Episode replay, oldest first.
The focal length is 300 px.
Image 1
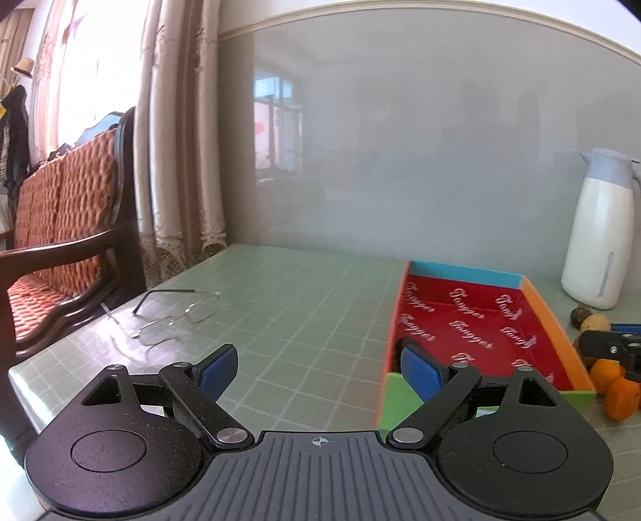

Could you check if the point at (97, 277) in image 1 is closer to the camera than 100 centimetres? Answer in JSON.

{"answer": true}

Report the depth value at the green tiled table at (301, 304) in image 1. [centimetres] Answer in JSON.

{"answer_cm": 39.6}

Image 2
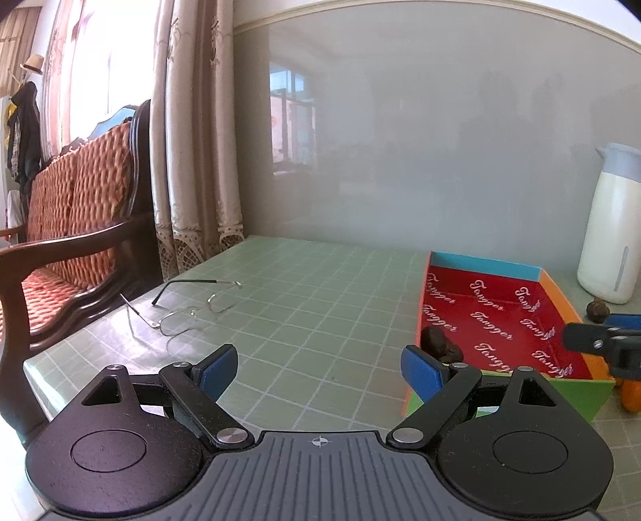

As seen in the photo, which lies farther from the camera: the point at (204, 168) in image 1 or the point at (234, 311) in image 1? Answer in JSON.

{"answer": "point at (204, 168) in image 1"}

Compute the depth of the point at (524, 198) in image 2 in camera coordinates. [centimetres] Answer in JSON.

{"answer_cm": 45.5}

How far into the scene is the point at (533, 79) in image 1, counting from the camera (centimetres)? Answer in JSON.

{"answer_cm": 36.2}

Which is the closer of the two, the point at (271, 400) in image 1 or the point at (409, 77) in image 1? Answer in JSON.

{"answer": "point at (271, 400) in image 1"}

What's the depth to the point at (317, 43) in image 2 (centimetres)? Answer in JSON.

{"answer_cm": 49.8}

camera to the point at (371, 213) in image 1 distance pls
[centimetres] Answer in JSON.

{"answer_cm": 58.1}

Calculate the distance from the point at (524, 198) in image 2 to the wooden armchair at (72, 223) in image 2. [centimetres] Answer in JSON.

{"answer_cm": 135.7}

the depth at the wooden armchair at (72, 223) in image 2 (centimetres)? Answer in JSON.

{"answer_cm": 81.7}

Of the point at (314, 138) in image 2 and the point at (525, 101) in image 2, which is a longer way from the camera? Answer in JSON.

{"answer": "point at (314, 138) in image 2"}

